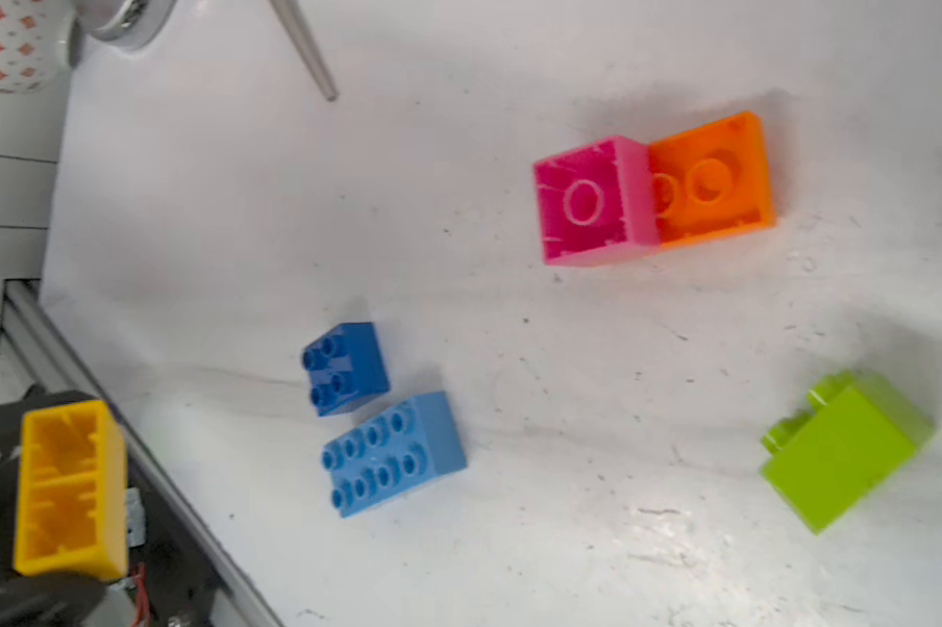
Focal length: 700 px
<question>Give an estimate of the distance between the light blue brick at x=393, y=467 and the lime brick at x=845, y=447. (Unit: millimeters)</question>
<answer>170 mm</answer>
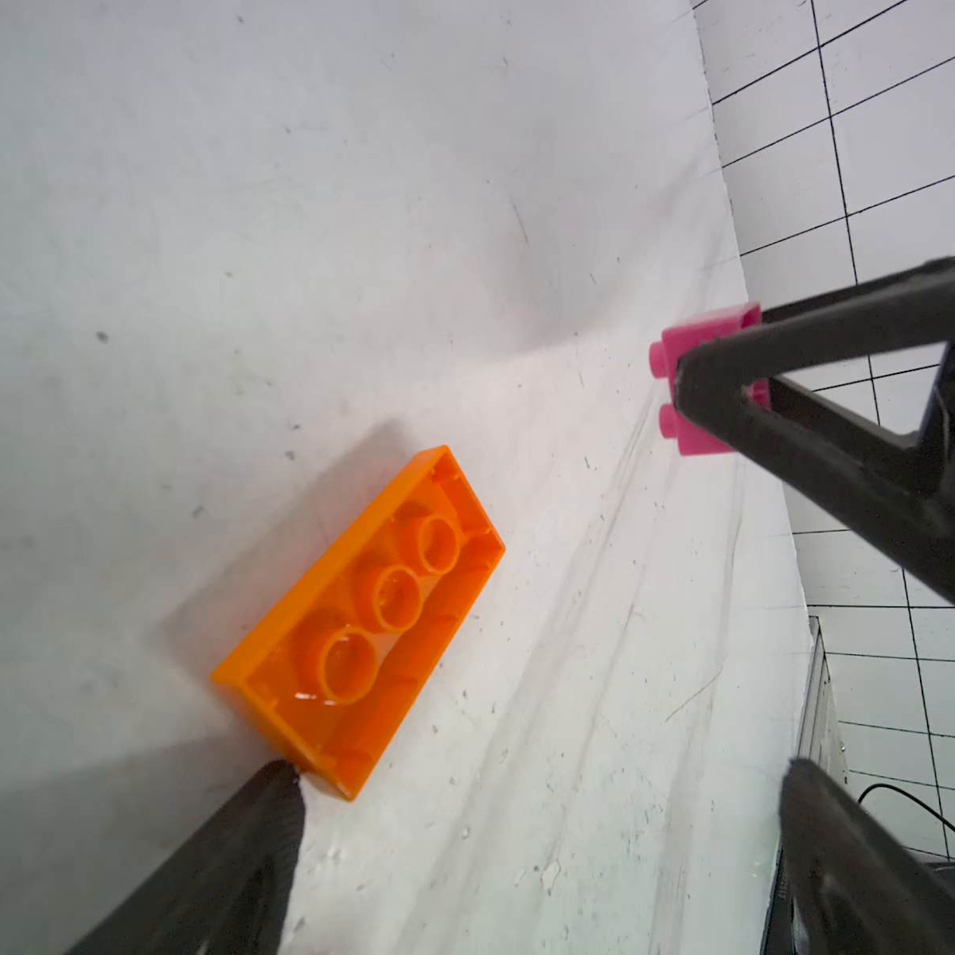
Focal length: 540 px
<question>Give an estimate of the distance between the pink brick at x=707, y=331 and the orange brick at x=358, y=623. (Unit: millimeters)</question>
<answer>106 mm</answer>
